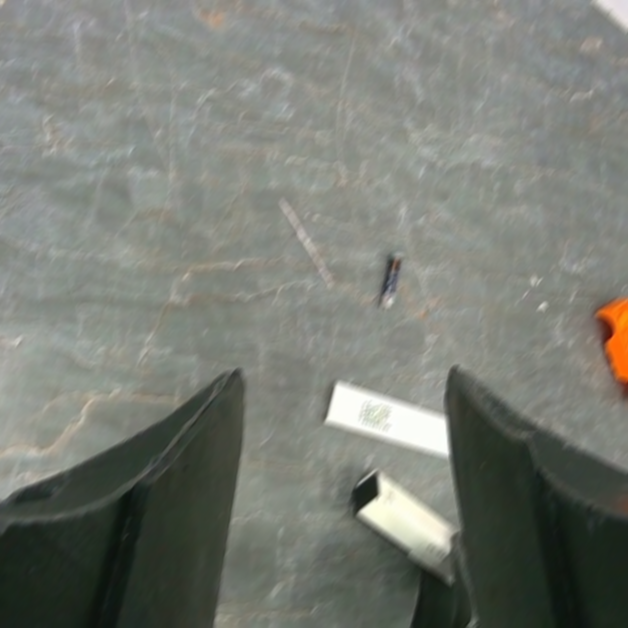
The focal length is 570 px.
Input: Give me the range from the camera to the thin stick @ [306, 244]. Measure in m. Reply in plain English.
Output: 0.400 m.
